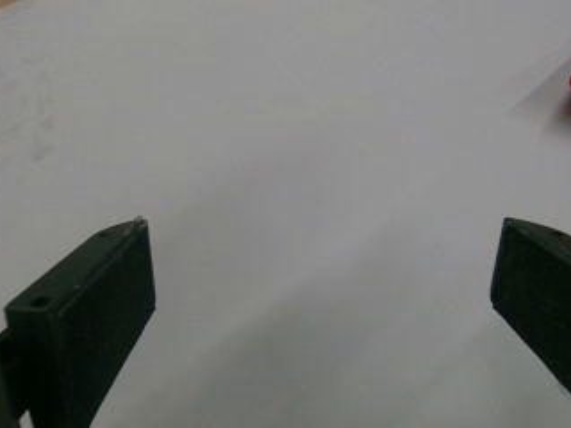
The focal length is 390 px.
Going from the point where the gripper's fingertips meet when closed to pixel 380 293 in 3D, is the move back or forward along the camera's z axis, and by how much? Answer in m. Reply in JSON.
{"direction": "forward", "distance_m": 0.030}

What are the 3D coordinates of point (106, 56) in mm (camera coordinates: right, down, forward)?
(-115, -102, 246)

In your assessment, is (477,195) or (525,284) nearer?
(525,284)

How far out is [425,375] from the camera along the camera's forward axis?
0.414 ft

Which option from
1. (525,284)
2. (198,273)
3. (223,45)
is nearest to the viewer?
(525,284)

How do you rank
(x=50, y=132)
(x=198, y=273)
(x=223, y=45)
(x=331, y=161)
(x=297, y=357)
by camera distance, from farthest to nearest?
(x=223, y=45) > (x=50, y=132) > (x=331, y=161) > (x=198, y=273) > (x=297, y=357)

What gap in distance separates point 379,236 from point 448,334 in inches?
1.74

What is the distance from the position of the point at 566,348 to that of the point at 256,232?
11.2 centimetres

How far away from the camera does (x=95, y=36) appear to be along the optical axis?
0.260m

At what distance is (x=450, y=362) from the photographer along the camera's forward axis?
12.8cm

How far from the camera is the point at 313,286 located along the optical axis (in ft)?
0.483

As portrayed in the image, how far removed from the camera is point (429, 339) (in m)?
0.132

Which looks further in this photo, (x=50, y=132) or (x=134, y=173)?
(x=50, y=132)

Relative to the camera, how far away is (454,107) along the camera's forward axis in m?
0.193

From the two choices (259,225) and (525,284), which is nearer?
(525,284)

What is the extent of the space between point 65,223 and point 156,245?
47 millimetres

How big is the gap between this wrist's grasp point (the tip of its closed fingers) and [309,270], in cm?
4.0

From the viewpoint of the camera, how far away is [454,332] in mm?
133

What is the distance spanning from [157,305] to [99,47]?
19.3 centimetres

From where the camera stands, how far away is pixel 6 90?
0.772 feet

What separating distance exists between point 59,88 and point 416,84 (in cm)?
20.8

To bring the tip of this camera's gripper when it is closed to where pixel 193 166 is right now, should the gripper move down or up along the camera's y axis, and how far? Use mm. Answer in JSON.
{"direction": "up", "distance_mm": 30}

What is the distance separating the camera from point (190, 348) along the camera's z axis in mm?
138

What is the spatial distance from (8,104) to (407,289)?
245mm

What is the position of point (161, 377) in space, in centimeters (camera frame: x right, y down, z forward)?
(-4.3, 5.7, 13.3)

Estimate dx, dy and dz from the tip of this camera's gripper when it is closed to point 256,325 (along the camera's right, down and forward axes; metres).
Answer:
(-0.019, 0.033, 0.027)

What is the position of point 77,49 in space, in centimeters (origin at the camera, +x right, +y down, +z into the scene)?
(-13.8, -11.0, 25.4)
